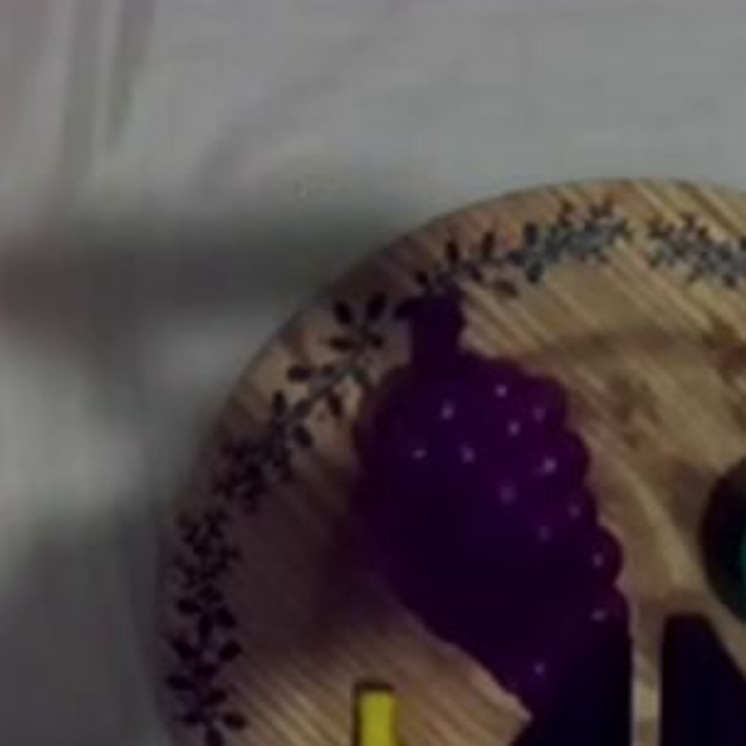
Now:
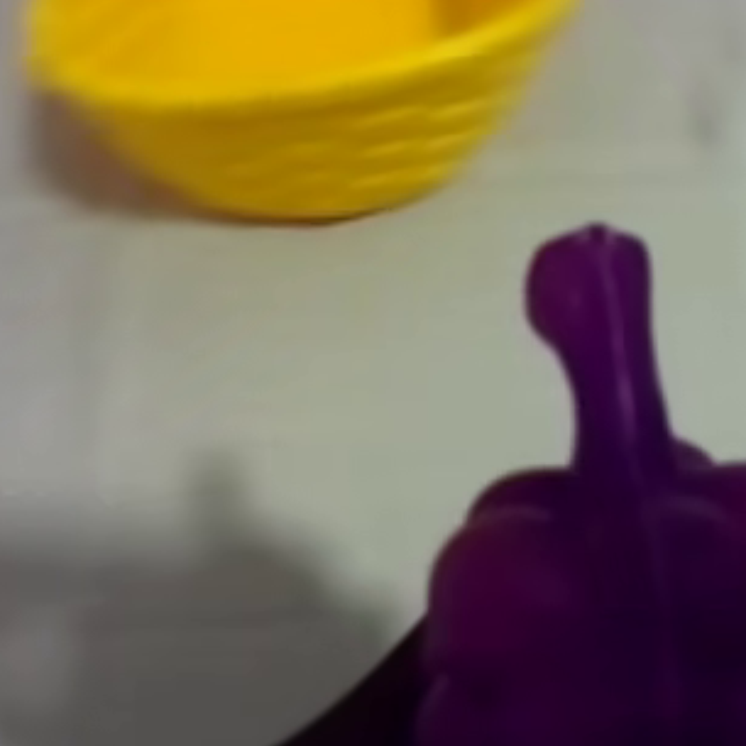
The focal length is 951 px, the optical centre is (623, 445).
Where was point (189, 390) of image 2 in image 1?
out of view
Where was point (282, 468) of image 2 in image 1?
out of view
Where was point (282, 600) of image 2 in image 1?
out of view
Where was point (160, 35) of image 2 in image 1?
out of view
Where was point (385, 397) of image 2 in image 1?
out of view
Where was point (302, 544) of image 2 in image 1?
out of view
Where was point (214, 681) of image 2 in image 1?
out of view
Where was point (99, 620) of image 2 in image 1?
out of view
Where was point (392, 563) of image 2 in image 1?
out of view
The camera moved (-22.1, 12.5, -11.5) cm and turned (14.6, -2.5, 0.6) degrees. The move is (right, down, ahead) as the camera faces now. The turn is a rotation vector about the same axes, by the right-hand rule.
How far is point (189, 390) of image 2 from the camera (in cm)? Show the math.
In image 1: out of view, so can't triangulate
Depth ≈ 34.4 cm
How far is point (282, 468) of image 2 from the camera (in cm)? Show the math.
In image 1: out of view, so can't triangulate
Depth ≈ 34.3 cm
